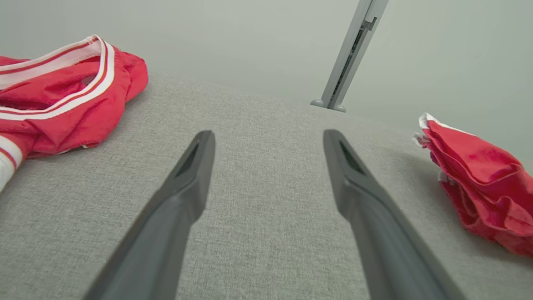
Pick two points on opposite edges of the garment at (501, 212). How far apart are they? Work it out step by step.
Actual size ~ 7.8 cm
Endpoints: (488, 239), (523, 168)
Size in pixels = sqrt((523 - 488)**2 + (239 - 168)**2) = 79 px
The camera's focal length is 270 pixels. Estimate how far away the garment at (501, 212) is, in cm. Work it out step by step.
Distance from the camera = focal length * actual size / size in pixels = 270 * 7.8 / 79 = 26.7 cm
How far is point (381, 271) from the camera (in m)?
0.060
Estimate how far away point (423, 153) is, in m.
0.409
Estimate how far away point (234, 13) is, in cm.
70.7
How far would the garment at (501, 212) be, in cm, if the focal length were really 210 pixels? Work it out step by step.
Distance from the camera = focal length * actual size / size in pixels = 210 * 7.8 / 79 = 20.7 cm
